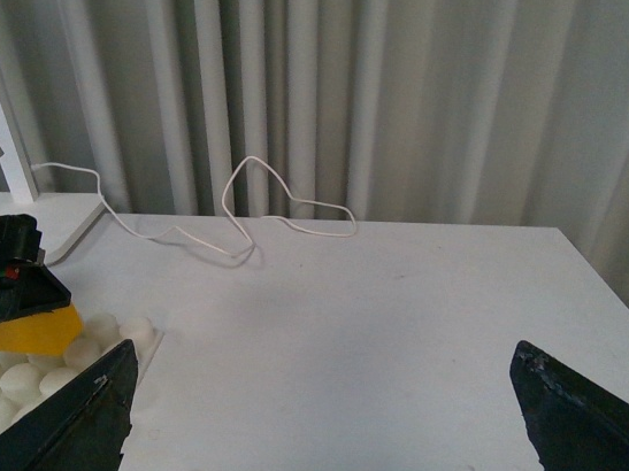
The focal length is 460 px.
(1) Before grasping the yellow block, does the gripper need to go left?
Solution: yes
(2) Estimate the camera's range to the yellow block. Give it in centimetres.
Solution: 31.1 cm
